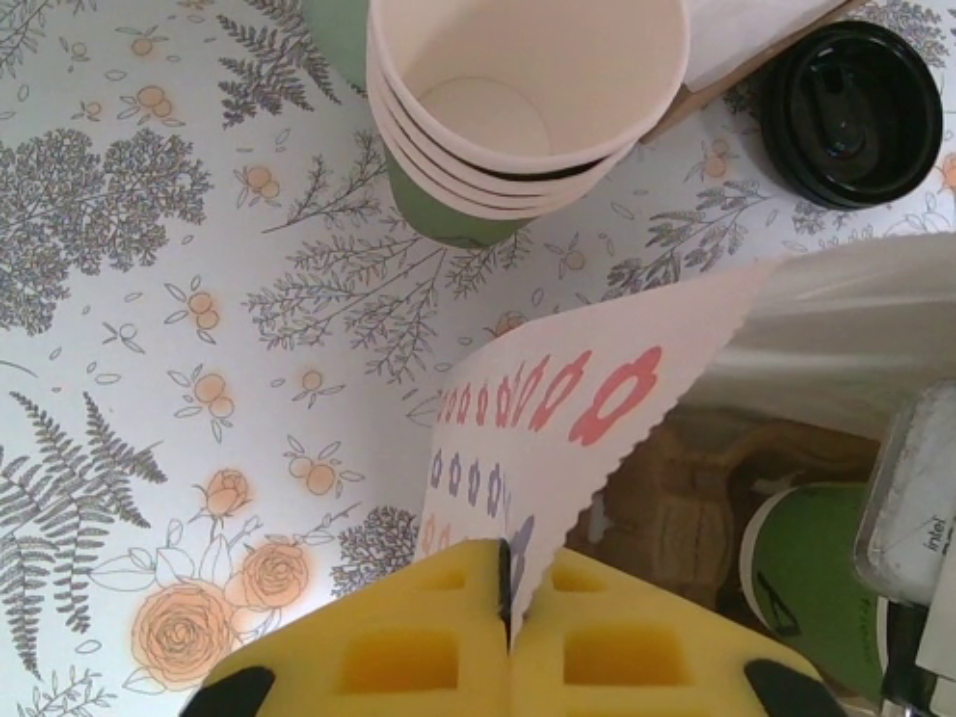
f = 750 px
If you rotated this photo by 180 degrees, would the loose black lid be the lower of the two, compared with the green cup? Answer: yes
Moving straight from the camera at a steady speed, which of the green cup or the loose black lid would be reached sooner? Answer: the green cup
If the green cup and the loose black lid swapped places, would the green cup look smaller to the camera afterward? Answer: yes
